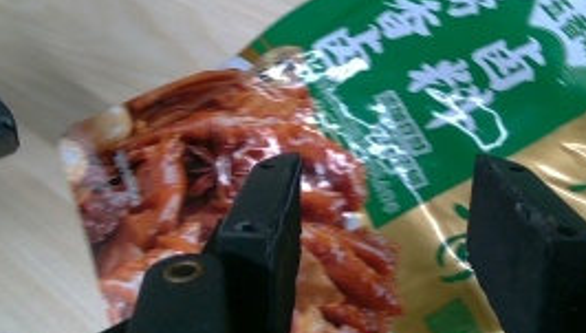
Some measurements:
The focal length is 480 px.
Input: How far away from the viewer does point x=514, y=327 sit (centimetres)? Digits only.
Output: 8.0
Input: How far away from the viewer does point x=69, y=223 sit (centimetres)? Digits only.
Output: 20.2
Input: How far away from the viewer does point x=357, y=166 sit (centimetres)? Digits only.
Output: 16.1
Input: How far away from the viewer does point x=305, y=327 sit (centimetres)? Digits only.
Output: 14.8
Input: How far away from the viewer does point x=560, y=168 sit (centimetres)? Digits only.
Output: 14.6
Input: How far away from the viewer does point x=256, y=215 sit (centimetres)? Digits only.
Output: 7.9
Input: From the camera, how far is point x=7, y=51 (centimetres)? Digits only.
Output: 25.3
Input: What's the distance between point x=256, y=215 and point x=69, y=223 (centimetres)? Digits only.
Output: 14.9
